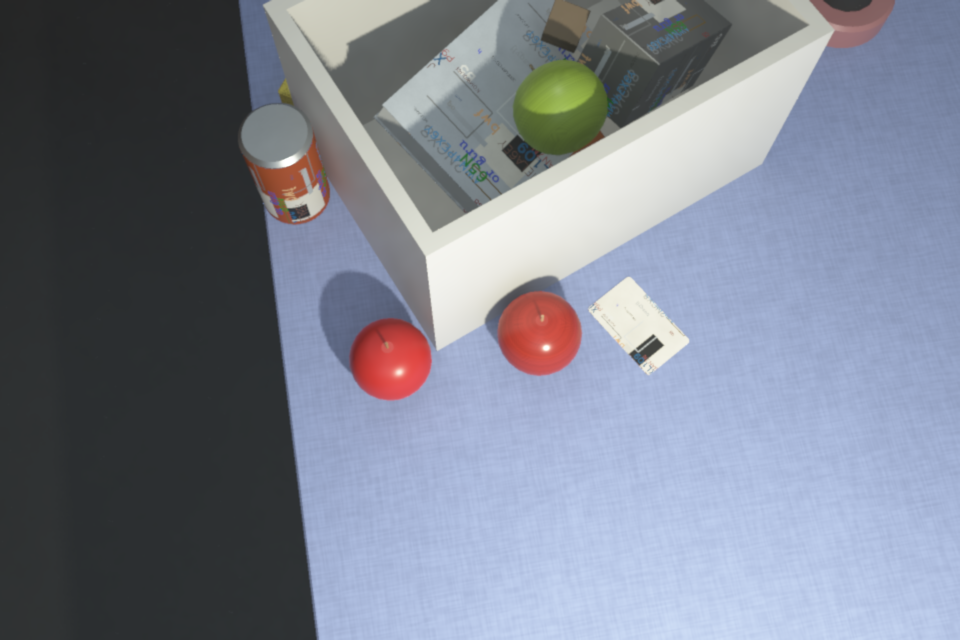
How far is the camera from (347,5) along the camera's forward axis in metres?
0.85

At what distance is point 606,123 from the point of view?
40.58 inches

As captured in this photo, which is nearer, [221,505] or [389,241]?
[389,241]

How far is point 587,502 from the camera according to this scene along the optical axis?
90.1cm

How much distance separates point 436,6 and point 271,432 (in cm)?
100.9

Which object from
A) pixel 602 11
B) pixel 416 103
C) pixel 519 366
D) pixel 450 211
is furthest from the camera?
pixel 602 11

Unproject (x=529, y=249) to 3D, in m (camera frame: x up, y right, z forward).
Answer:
(0.059, 0.042, 0.853)

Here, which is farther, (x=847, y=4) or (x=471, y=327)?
(x=847, y=4)

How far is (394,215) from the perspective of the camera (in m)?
0.77

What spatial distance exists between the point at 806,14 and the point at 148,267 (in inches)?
53.78

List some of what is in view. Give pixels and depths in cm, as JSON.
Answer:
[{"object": "can", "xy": [285, 162], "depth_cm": 88.2}, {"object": "box", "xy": [651, 52], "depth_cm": 83.0}]

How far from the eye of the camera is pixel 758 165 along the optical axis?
3.336 feet

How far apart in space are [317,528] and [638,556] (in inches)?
11.13

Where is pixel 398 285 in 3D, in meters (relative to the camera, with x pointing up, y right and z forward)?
(0.032, -0.077, 0.954)

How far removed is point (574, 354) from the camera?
2.968ft

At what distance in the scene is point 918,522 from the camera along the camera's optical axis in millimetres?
896

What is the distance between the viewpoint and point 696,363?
0.95 meters

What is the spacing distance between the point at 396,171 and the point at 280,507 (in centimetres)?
87.5
